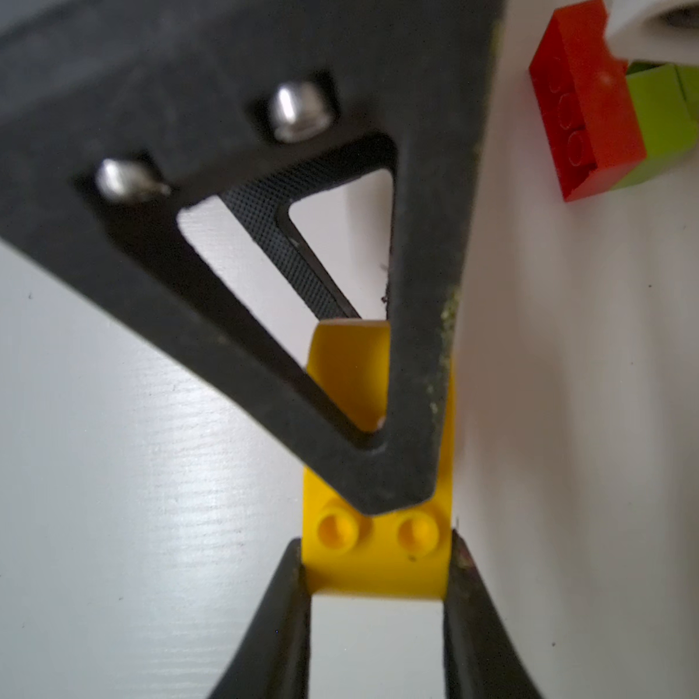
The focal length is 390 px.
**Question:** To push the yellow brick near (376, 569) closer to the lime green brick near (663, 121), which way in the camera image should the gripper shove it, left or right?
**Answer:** Right.

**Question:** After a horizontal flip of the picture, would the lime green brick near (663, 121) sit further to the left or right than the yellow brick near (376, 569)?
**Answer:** Left.

